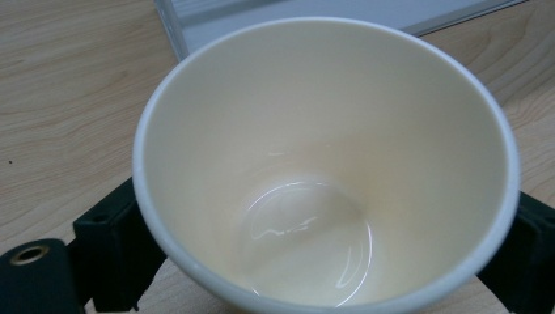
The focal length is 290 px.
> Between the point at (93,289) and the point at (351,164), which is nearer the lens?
Closer: the point at (93,289)
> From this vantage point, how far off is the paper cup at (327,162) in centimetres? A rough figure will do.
Depth: 13cm.
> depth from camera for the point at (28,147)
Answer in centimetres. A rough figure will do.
Depth: 18cm.
